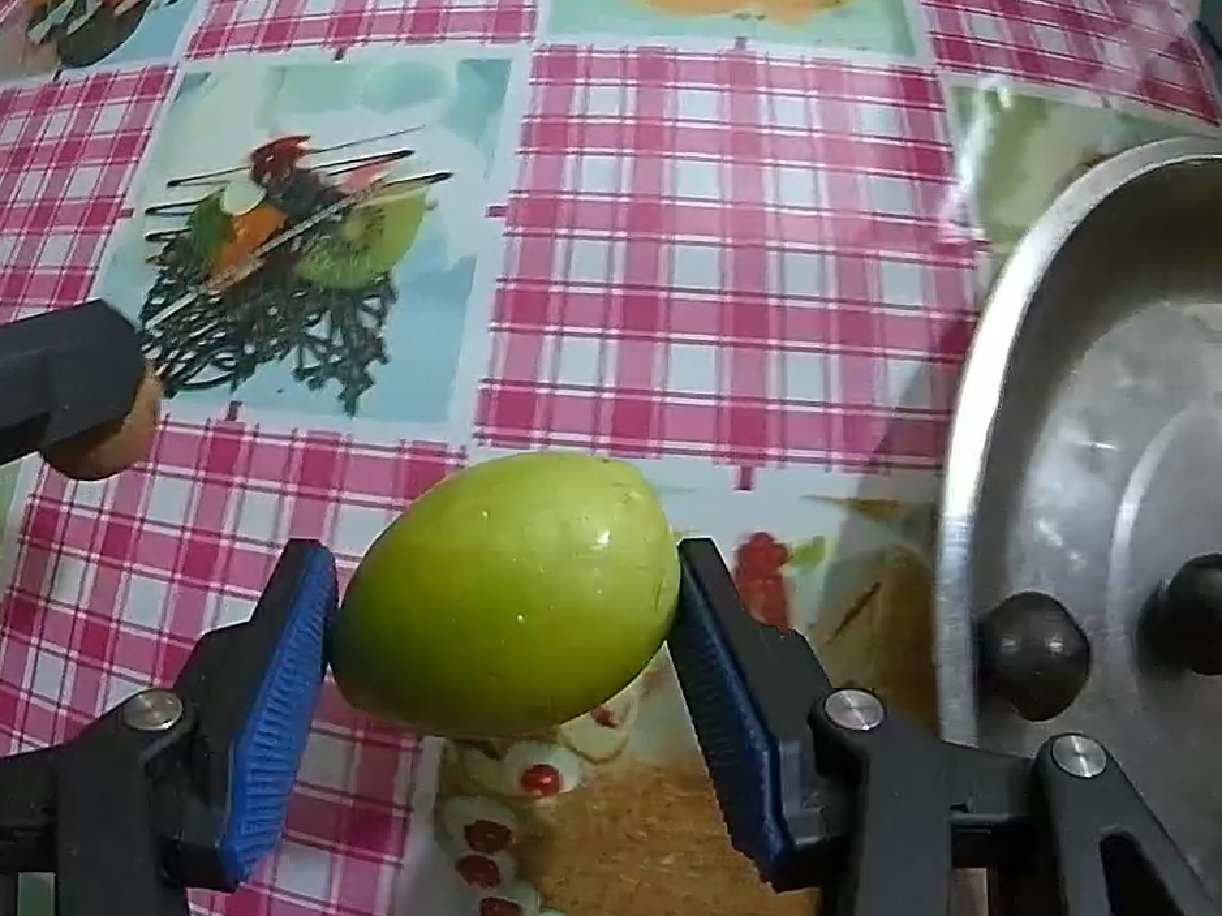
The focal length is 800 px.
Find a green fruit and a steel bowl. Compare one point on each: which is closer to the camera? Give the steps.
Green fruit: at (521, 589), depth: about 9.2 cm
Steel bowl: at (1150, 413), depth: about 14.9 cm
Depths: 9.2 < 14.9
Closer: green fruit
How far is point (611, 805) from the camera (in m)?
0.141
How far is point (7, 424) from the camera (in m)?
0.092
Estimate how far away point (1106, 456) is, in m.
0.148
